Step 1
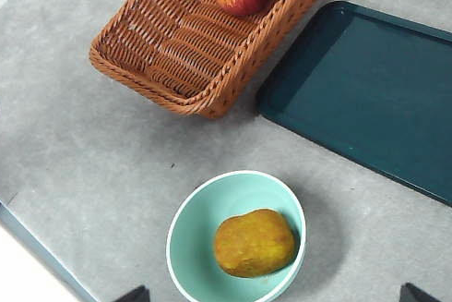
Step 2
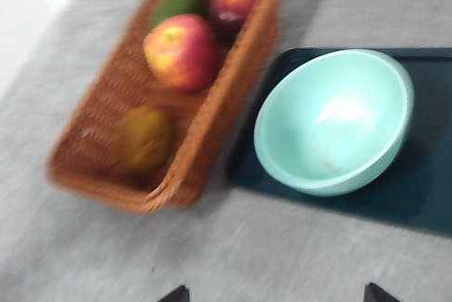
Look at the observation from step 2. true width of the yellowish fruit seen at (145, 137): 6.5cm
